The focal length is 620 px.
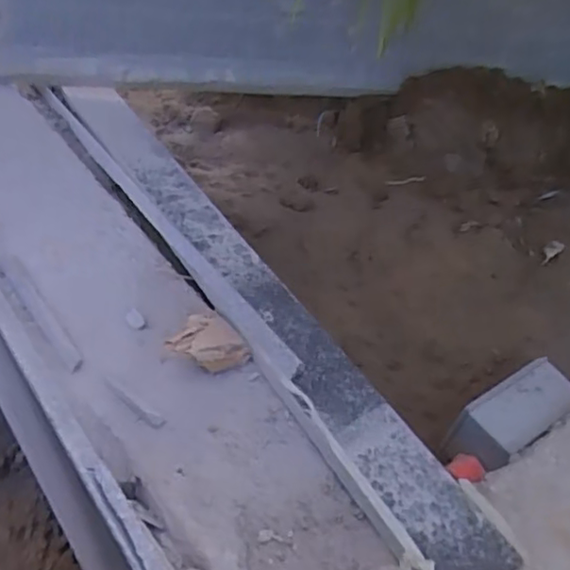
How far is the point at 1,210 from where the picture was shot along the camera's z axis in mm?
691

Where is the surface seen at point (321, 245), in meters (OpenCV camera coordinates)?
(0.047, -0.050, 0.797)

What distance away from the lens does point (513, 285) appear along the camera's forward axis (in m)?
0.753

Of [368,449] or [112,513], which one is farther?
[368,449]

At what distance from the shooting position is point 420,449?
477 mm

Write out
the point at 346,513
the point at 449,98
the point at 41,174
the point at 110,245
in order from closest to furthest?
the point at 346,513 → the point at 110,245 → the point at 41,174 → the point at 449,98

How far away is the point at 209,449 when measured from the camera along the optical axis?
482 mm

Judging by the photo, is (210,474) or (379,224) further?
(379,224)

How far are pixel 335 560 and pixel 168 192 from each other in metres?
0.444

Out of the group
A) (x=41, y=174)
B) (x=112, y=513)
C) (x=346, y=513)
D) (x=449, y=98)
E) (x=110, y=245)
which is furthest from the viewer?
(x=449, y=98)

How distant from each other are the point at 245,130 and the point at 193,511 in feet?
2.107

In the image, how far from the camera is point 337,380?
0.521 m

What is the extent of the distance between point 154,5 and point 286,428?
0.615m

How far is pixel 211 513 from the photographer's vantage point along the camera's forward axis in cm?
44.3

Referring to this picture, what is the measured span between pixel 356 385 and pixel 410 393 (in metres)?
0.168

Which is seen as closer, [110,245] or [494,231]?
[110,245]

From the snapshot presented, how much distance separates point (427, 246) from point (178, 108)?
1.570 ft

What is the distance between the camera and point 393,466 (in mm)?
461

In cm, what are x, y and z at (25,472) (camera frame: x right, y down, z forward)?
(-63.5, 45.8, 149.1)

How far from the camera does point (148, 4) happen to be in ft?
2.723

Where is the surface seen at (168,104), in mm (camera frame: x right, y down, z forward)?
(-187, -289, 988)

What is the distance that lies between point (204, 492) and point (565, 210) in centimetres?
63.5

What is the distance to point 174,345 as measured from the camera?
509 mm
